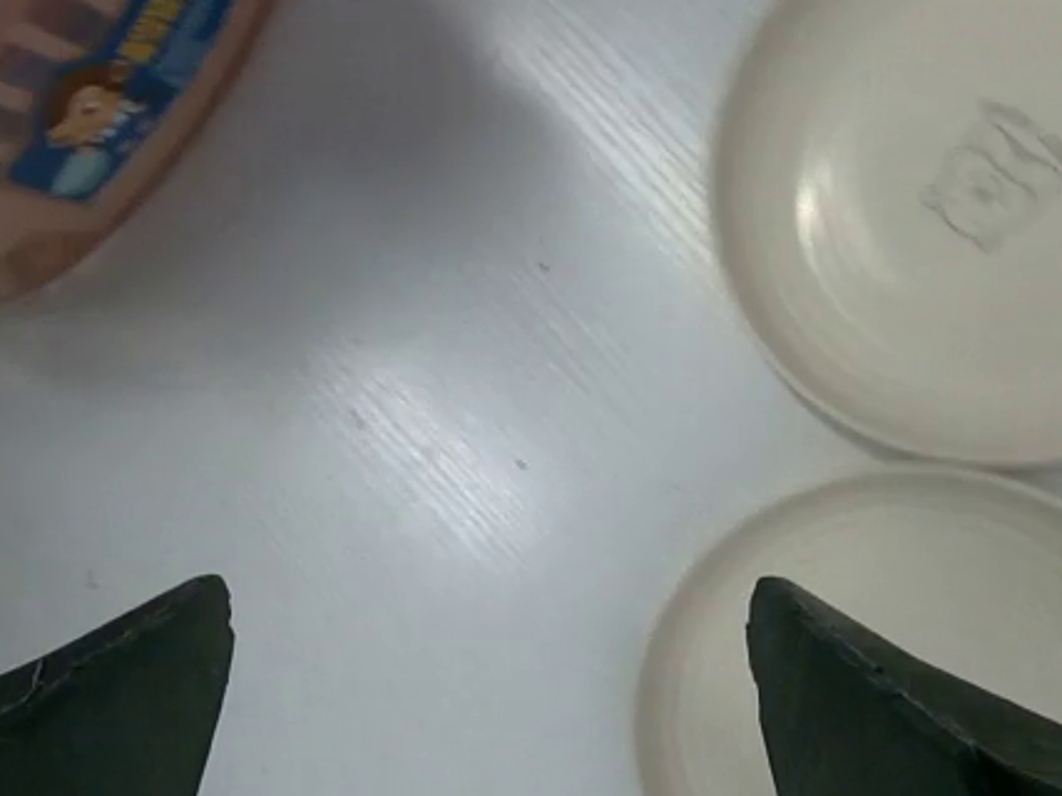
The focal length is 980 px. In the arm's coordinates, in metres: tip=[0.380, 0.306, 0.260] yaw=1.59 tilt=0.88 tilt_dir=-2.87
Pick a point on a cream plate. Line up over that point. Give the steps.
Cream plate: pixel (1006, 145)
Going straight down, the gripper lands at: (696, 503)
Error right in the picture ≈ 0.107 m
Error up in the picture ≈ 0.127 m
Picture right, in the arm's axes = (cos(yaw), sin(yaw)) = (cos(1.59), sin(1.59)) = (-0.019, 1.000)
Picture up, in the arm's axes = (-sin(yaw), cos(yaw)) = (-1.000, -0.019)
Move = error right × picture right + error up × picture up = 0.107 × (-0.019, 1.000) + 0.127 × (-1.000, -0.019) = (-0.129, 0.105) m
Goal = tip + move = (0.380, 0.306) + (-0.129, 0.105) = (0.251, 0.411) m
Length of the move = √((-0.129)² + 0.105²) = 0.166 m
Already lined up (within 0.02 m)? 0.166 ≥ 0.02, so no
